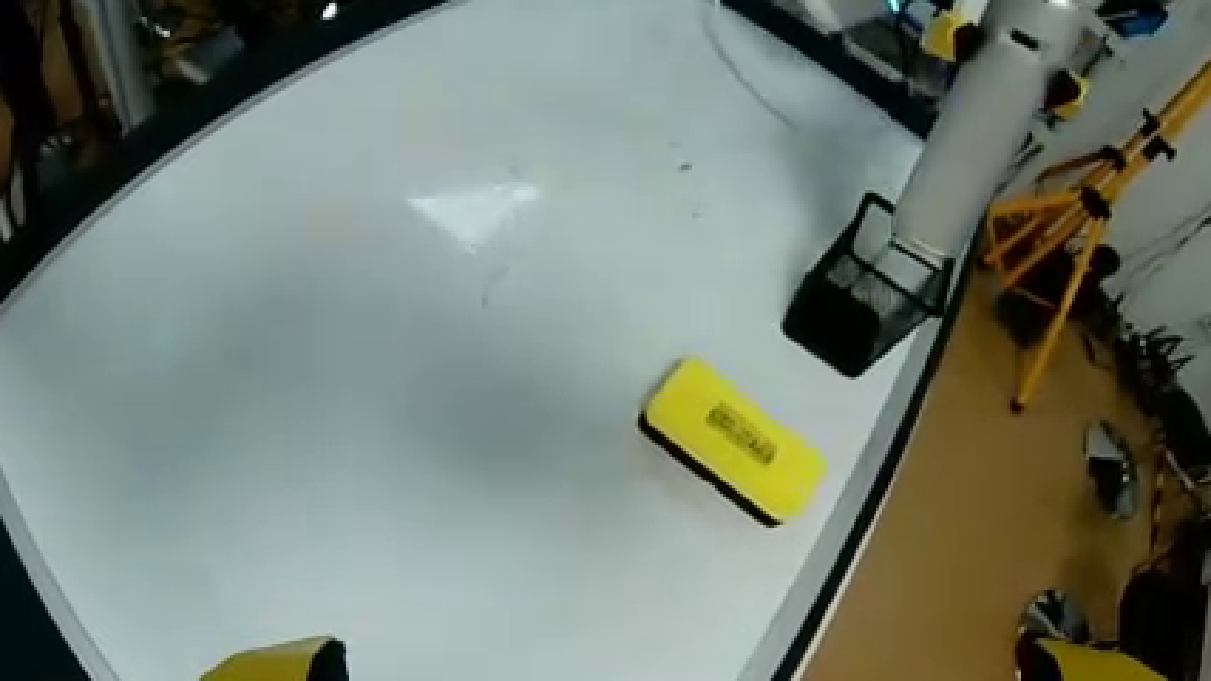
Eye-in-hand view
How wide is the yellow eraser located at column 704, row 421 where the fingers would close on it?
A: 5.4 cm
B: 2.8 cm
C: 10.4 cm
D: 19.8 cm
A
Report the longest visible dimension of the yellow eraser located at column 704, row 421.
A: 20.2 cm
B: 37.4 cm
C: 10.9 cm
C
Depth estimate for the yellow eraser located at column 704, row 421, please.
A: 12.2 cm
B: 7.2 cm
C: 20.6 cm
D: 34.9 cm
D
